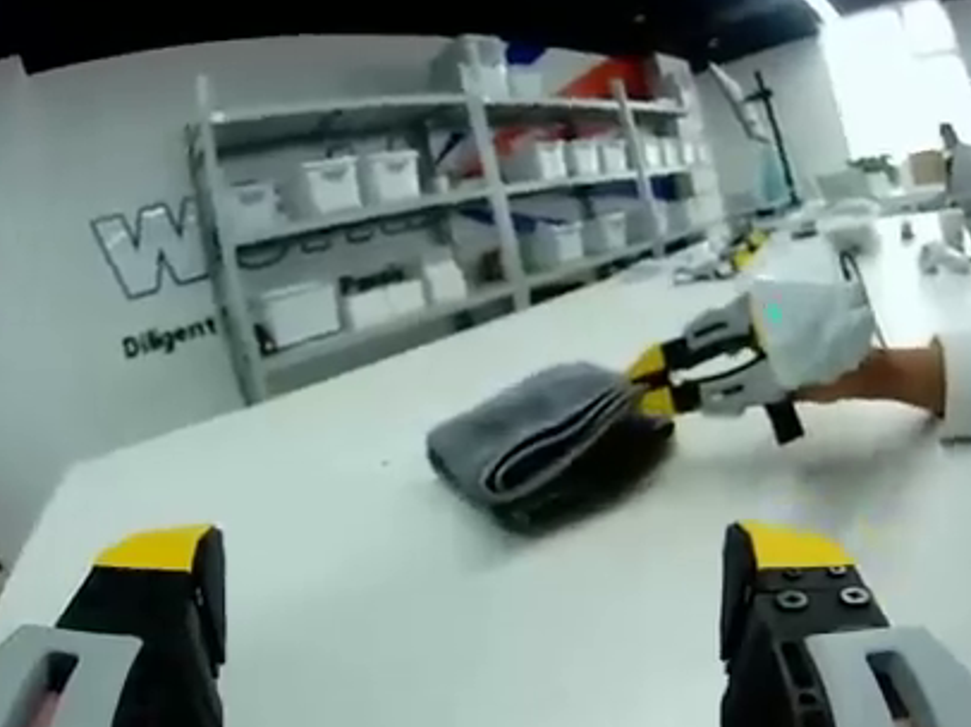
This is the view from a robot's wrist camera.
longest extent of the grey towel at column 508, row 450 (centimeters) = 15.9
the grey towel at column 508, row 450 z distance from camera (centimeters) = 34.5
